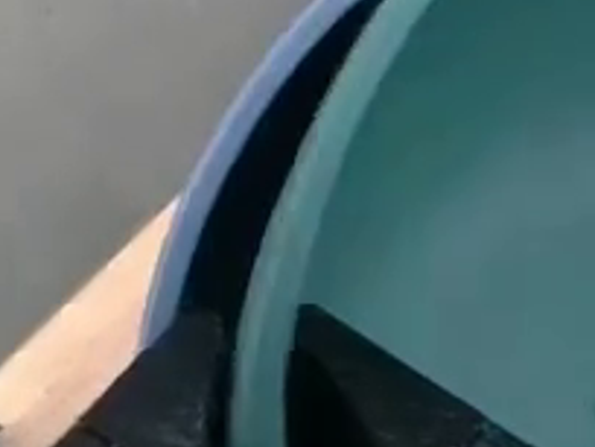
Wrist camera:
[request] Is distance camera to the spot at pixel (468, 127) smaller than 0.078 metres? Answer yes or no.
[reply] no
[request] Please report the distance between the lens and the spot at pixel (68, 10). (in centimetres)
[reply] 125.2 centimetres
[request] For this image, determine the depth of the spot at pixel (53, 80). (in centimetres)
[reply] 122.1 centimetres
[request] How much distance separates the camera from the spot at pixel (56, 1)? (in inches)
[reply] 49.4 inches
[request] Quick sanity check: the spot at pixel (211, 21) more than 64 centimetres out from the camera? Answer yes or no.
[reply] yes
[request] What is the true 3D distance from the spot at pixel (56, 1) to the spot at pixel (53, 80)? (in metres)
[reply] 0.120 metres
